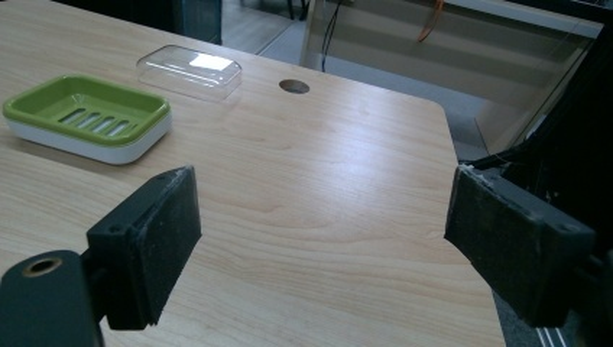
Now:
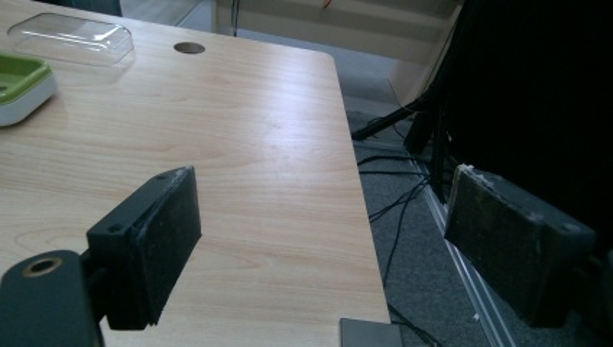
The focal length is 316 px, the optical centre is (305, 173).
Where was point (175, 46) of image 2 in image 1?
[280, 84]
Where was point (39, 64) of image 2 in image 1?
[162, 101]
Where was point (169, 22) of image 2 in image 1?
[261, 42]
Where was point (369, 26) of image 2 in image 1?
[466, 64]
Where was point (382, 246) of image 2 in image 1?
hidden
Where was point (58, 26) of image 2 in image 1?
[179, 59]
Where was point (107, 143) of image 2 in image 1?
[211, 195]
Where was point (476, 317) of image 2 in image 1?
out of view
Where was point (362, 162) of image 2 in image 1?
hidden
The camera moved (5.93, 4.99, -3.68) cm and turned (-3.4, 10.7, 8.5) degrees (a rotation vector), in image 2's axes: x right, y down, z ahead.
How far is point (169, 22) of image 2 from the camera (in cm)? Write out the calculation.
Same point in image 1: (261, 42)
Lens distortion: small
Without the rotation = (261, 42) rotated by (3.4, -10.7, -8.5) degrees = (174, 25)
Disparity in x = 174 − 169 = 5 px, too small to triangulate
Estimated depth ≈ 227.9 cm
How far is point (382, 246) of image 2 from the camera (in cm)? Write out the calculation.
Same point in image 1: hidden, so can't triangulate
Estimated depth ≈ 111.4 cm
